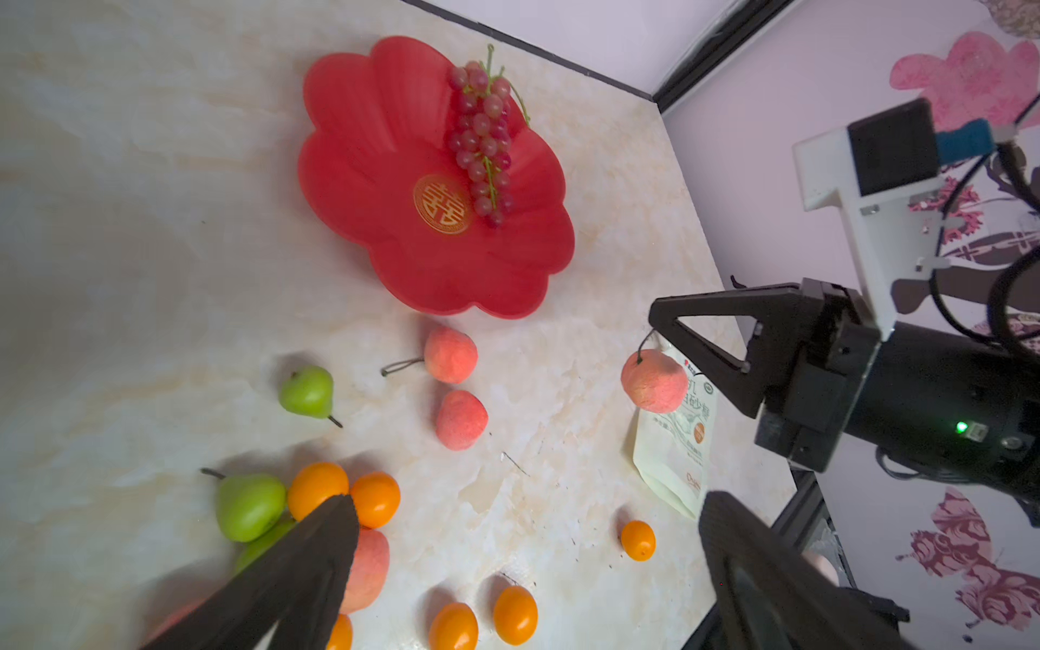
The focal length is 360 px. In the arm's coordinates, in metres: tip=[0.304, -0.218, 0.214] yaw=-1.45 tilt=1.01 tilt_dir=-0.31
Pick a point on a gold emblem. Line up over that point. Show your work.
Gold emblem: at (442, 201)
Spot straight below the gripper: (366, 496)
Gap right in the picture ≈ 0.035 m
Gap up in the picture ≈ 0.241 m
Picture right, in the arm's axes = (cos(yaw), sin(yaw)) = (cos(-1.45), sin(-1.45)) = (0.121, -0.993)
Picture up, in the arm's axes = (-sin(yaw), cos(yaw)) = (0.993, 0.121)
Move = gap right · picture right + gap up · picture up = 0.035 · (0.121, -0.993) + 0.241 · (0.993, 0.121) = (0.244, -0.006) m
New position = tip + move = (0.304, -0.218) + (0.244, -0.006) = (0.548, -0.224) m
Distance to move = √(0.244² + (-0.006)²) = 0.244 m
Lined up before the move (within 0.02 m)? 0.244 ≥ 0.02, so no
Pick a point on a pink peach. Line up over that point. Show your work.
Pink peach: at (655, 382)
Spot straight below the gripper: (366, 496)
Gap right in the picture ≈ 0.140 m
Gap up in the picture ≈ 0.062 m
Picture right, in the arm's axes = (cos(yaw), sin(yaw)) = (cos(-1.45), sin(-1.45)) = (0.121, -0.993)
Picture up, in the arm's axes = (-sin(yaw), cos(yaw)) = (0.993, 0.121)
Move = gap right · picture right + gap up · picture up = 0.140 · (0.121, -0.993) + 0.062 · (0.993, 0.121) = (0.079, -0.132) m
New position = tip + move = (0.304, -0.218) + (0.079, -0.132) = (0.383, -0.350) m
Distance to move = √(0.079² + (-0.132)²) = 0.154 m
Lined up before the move (within 0.02 m)? 0.154 ≥ 0.02, so no
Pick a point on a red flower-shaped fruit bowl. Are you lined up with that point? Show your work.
Red flower-shaped fruit bowl: at (384, 183)
Spot straight below the gripper: (366, 496)
Gap right in the picture ≈ -0.019 m (measured in the arm's xy plane; from this camera angle, the point appears right of the landing spot)
Gap up in the picture ≈ 0.236 m
Picture right, in the arm's axes = (cos(yaw), sin(yaw)) = (cos(-1.45), sin(-1.45)) = (0.121, -0.993)
Picture up, in the arm's axes = (-sin(yaw), cos(yaw)) = (0.993, 0.121)
Move = gap right · picture right + gap up · picture up = -0.019 · (0.121, -0.993) + 0.236 · (0.993, 0.121) = (0.232, 0.047) m
New position = tip + move = (0.304, -0.218) + (0.232, 0.047) = (0.536, -0.171) m
Distance to move = √(0.232² + 0.047²) = 0.237 m
Lined up (within 0.02 m)? 0.237 ≥ 0.02, so no
